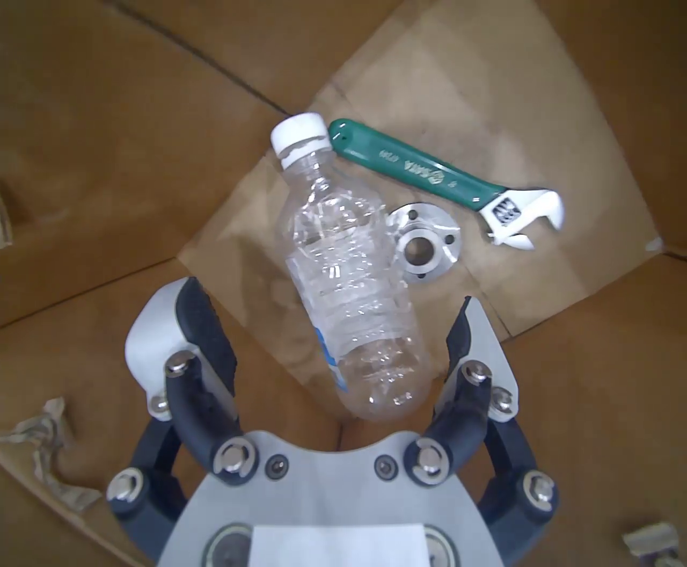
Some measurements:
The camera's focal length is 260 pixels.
How far off is the box floor located at (509, 106) from whoever took this picture? Use inches.
Answer: 5.7
Please verify whether the lens is less than 3.9 in from the wrench located at (430, 171). (Y/N)
Answer: N
What's the depth of the round metal flange located at (424, 242) in this frame? Use inches.
Answer: 7.0
Camera-to-spot at (246, 313) range? Use inches.
Answer: 8.9
Of the spot at (523, 442) and the spot at (223, 270), which lies nearer to the camera?
Answer: spot at (523, 442)
